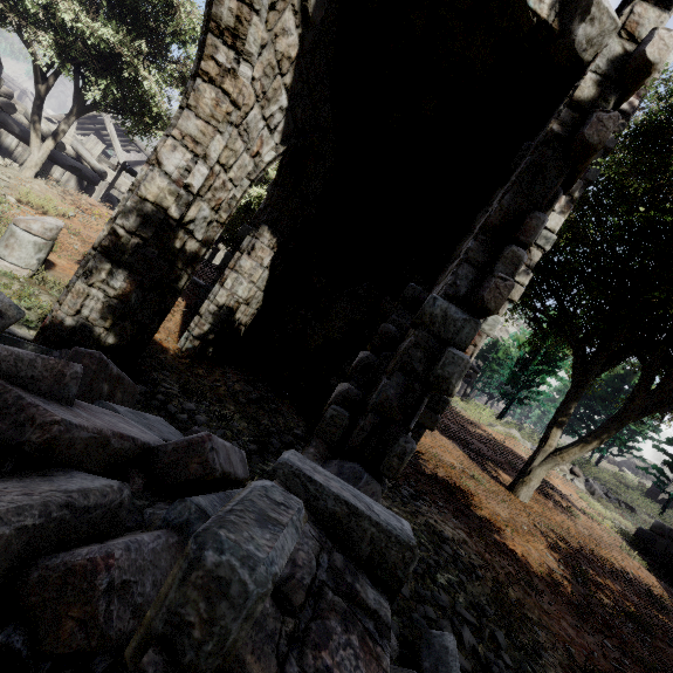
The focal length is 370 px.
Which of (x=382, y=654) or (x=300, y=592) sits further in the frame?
(x=382, y=654)

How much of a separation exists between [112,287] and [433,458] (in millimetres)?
7725

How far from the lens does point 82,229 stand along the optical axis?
9.12m

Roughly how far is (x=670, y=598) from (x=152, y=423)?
12.3 metres

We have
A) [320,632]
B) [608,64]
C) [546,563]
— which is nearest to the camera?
[320,632]

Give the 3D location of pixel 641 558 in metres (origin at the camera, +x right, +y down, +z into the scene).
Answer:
(8.64, 6.31, 10.62)

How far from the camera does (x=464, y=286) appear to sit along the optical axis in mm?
3571

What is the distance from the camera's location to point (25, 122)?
16.0 metres

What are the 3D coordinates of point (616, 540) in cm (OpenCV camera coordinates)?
(833, 609, 1117)

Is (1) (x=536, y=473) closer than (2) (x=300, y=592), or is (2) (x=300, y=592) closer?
(2) (x=300, y=592)

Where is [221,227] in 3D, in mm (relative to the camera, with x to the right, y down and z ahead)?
(-1513, -1425, 4952)

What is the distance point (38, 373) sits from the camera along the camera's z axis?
1808 mm

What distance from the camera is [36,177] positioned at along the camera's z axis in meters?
10.4

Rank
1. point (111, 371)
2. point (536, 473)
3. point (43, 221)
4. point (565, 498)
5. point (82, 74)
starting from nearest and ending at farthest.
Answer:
point (111, 371) → point (43, 221) → point (536, 473) → point (82, 74) → point (565, 498)

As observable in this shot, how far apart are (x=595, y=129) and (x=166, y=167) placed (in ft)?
13.0

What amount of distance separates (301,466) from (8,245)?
5.82 meters

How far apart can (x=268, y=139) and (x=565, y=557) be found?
897 centimetres

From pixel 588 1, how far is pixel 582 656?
6.95 m

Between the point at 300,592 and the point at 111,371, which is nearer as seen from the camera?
the point at 300,592

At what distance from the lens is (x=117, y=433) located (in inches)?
75.5

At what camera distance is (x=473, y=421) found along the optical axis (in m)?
18.2

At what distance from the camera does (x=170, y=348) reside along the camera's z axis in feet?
21.0

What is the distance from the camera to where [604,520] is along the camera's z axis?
1275 cm
